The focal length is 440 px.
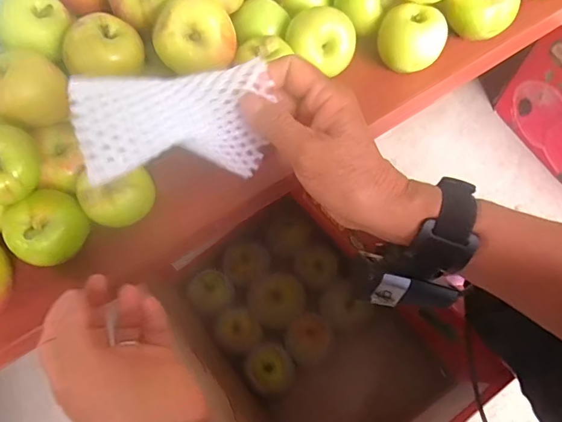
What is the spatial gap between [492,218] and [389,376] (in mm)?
490

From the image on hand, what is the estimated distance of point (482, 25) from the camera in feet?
1.367

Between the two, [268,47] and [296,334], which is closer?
[268,47]

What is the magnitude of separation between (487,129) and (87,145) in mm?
839

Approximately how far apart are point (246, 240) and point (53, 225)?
417 millimetres

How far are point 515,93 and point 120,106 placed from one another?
31.68 inches

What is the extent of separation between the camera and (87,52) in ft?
1.143

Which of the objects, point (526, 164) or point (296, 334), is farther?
point (526, 164)

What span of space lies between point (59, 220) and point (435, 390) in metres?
0.571

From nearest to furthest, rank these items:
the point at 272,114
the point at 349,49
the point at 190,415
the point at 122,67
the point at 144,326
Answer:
the point at 190,415, the point at 272,114, the point at 144,326, the point at 122,67, the point at 349,49

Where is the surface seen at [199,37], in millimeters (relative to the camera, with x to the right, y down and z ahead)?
(-68, -144, 362)

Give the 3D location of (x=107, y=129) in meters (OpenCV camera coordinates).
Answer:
(-0.095, -0.044, 0.239)

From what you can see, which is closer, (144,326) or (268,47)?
(144,326)

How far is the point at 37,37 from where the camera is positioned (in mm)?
368

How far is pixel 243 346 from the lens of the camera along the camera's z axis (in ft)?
2.223

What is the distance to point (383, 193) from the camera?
253 mm

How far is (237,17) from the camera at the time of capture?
422 mm

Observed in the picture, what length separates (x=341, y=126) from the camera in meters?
0.255

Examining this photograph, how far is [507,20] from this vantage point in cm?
41.7

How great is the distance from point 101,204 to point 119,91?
123 mm

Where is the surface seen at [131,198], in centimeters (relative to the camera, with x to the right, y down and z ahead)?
(-12.1, -1.0, 35.5)

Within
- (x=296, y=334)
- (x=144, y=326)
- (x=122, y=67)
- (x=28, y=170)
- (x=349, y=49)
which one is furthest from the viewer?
(x=296, y=334)

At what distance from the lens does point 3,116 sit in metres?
0.353
